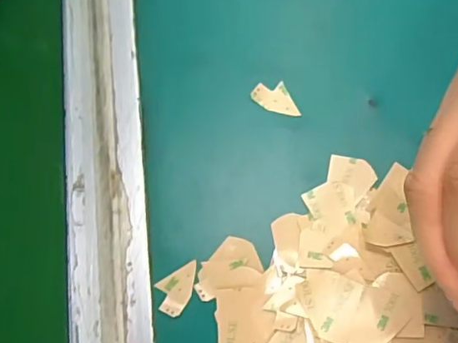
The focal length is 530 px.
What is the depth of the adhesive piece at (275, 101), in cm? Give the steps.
Opposite edges: (251, 91), (301, 114)
True size ≈ 2.8 cm
Apparent size = √((301 − 251)² + (114 − 91)²) = 55 px
Depth = focal length × true size / apparent size = 530 × 2.8 / 55 = 27.0 cm
